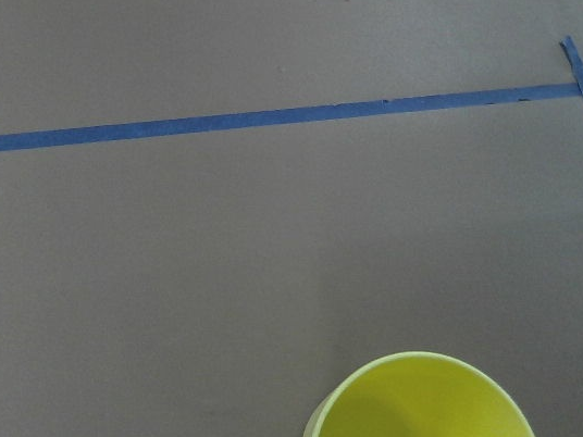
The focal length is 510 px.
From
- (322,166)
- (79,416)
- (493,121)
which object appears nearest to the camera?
(79,416)

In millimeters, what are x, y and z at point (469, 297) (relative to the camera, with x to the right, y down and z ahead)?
(94, 42, 269)

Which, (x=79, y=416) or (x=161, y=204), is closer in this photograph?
(x=79, y=416)

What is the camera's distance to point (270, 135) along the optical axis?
28.7cm

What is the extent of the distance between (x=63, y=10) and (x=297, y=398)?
10.19 inches

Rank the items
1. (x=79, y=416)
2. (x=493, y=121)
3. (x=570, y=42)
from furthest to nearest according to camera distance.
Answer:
(x=570, y=42) > (x=493, y=121) > (x=79, y=416)

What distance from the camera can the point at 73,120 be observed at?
27.5 cm

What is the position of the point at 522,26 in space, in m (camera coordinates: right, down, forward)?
(0.155, -0.129, 0.340)

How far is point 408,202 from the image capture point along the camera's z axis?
284mm

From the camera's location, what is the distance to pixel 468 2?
1.120 feet

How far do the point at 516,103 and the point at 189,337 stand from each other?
0.240 m

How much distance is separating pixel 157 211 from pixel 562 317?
0.222m

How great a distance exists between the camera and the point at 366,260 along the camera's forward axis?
0.881 ft

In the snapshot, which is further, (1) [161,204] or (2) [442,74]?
(2) [442,74]

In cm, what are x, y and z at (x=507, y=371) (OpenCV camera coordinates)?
(10.9, 7.7, 25.7)

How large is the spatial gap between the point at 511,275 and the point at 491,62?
0.140 m

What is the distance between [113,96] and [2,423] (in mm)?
174

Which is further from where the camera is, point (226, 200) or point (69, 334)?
point (226, 200)

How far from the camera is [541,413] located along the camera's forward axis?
25.2 cm

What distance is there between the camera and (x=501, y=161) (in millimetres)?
301

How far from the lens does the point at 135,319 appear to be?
0.797ft

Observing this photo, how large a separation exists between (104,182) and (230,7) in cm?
13.8

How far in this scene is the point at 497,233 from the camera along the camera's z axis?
284 millimetres
